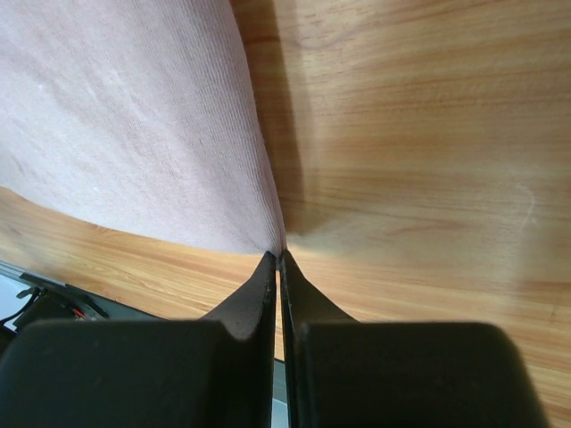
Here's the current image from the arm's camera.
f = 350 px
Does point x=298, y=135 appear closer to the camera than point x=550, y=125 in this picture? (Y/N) N
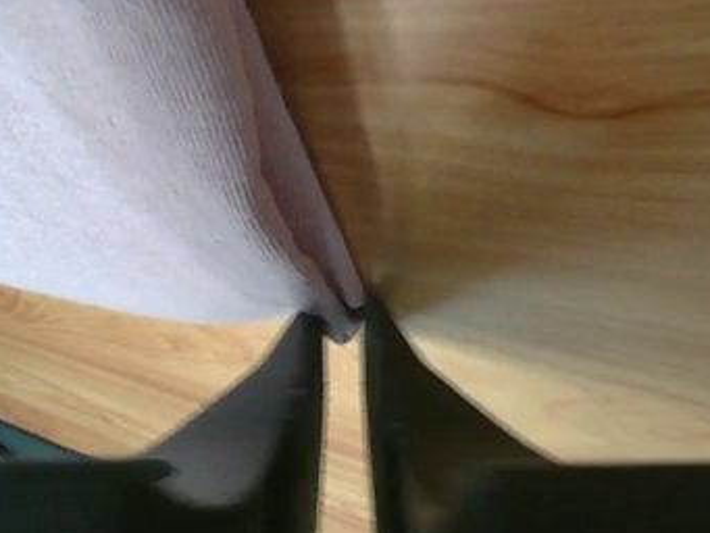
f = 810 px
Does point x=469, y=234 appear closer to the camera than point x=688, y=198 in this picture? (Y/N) N
